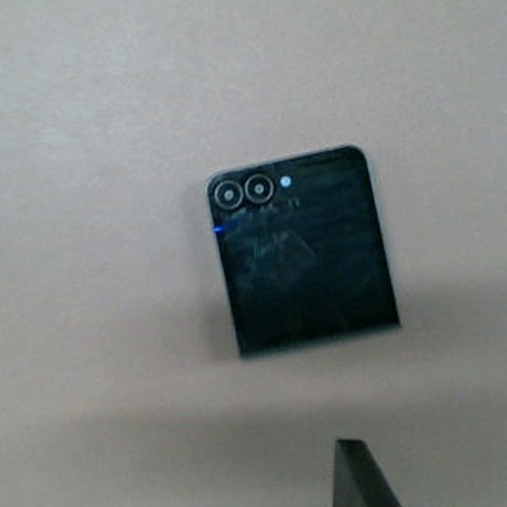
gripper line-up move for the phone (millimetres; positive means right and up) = [51, 56]
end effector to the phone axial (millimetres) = 103
